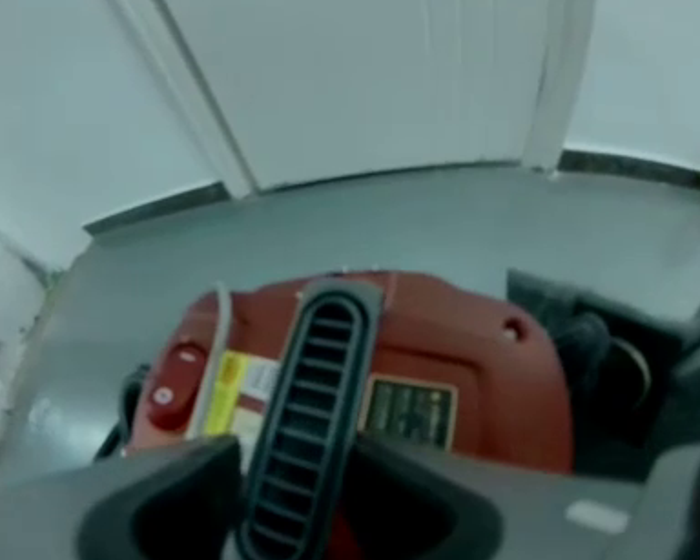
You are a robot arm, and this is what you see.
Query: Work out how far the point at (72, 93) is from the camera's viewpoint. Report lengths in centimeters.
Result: 49.8 cm
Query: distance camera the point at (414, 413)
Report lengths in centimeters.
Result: 11.2 cm
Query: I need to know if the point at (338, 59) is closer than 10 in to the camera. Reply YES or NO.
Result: NO
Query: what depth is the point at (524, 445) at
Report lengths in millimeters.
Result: 94 mm
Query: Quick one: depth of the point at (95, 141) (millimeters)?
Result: 654 mm
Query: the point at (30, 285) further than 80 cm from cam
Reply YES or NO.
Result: YES
